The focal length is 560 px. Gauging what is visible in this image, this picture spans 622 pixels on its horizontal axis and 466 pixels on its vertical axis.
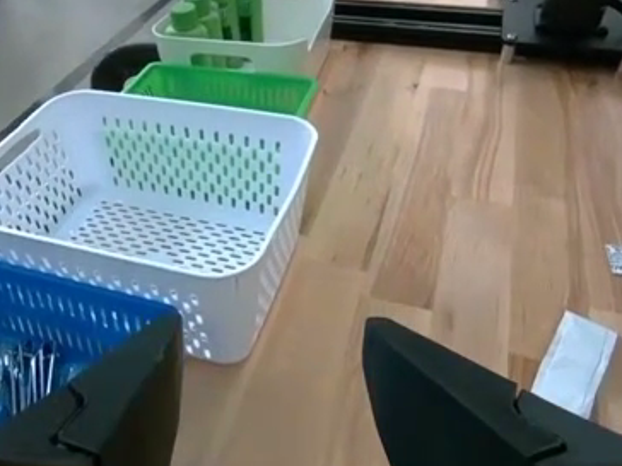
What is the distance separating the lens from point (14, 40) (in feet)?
9.04

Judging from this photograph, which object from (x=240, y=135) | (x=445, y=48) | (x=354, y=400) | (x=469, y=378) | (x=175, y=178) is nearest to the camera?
(x=469, y=378)

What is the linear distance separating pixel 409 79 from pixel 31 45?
2.74m

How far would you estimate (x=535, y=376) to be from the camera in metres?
0.32

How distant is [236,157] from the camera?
379 millimetres

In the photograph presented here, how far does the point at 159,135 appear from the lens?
0.38m

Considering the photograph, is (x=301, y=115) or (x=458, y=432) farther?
(x=301, y=115)

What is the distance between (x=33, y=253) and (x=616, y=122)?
1.603ft

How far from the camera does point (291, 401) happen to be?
0.30 metres

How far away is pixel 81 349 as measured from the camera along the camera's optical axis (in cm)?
30.6

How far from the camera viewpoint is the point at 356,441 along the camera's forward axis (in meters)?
0.29

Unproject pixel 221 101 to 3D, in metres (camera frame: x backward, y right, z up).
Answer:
(-0.483, -0.080, 0.115)

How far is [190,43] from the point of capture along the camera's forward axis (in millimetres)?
466

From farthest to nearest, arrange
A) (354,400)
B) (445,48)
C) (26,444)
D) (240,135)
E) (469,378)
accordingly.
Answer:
(445,48) → (240,135) → (354,400) → (469,378) → (26,444)

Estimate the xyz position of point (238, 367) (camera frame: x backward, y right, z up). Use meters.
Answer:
(-0.315, -0.042, -0.078)

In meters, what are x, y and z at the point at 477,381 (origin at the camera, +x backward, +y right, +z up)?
(-0.080, 0.023, -0.021)

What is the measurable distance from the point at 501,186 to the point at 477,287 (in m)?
0.11

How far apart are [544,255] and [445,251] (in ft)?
0.21

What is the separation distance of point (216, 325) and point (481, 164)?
283 millimetres

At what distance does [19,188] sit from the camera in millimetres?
347

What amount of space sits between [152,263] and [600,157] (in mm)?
385

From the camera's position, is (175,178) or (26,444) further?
(175,178)

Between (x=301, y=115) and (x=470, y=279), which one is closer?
(x=470, y=279)
